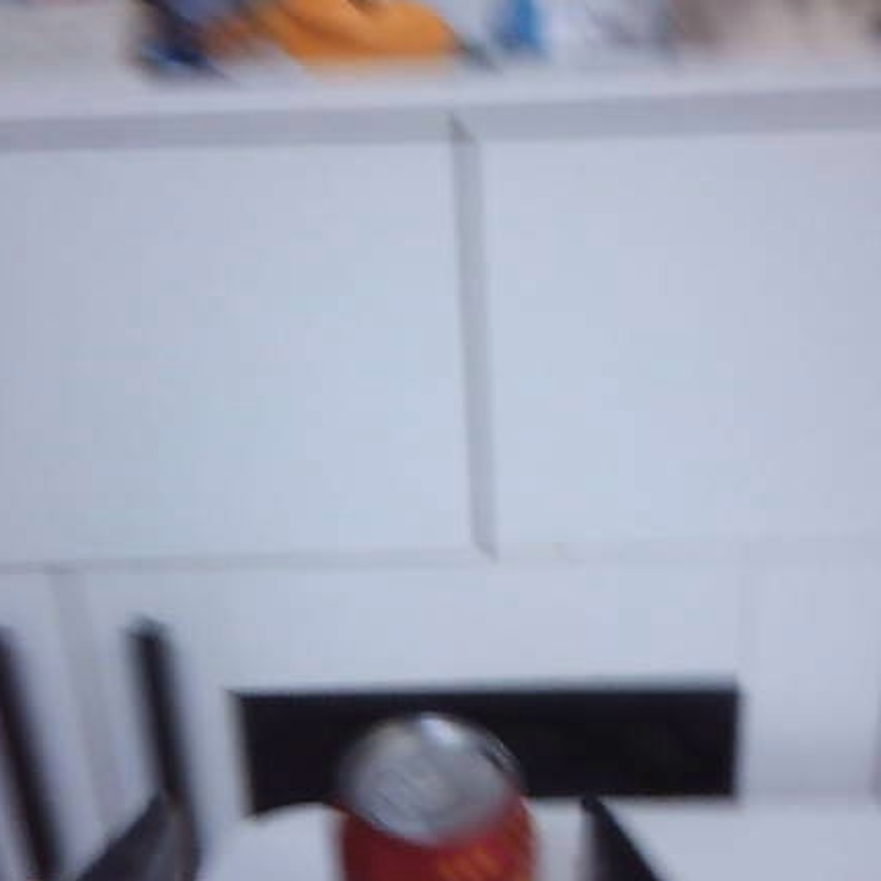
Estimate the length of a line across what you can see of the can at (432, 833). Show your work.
Actual size ~ 6.0 cm
Edges: (337, 833), (534, 833)
Size in the image = 534 - 337 = 197 px
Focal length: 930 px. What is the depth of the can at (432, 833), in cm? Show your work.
Depth = focal length * actual size / size in the image = 930 * 6.0 / 197 = 28.3 cm
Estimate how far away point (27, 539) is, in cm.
44.1
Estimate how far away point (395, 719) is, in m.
0.47
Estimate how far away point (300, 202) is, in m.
0.39
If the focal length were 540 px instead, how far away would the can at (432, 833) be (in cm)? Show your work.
Depth = focal length * actual size / size in the image = 540 * 6.0 / 197 = 16.4 cm
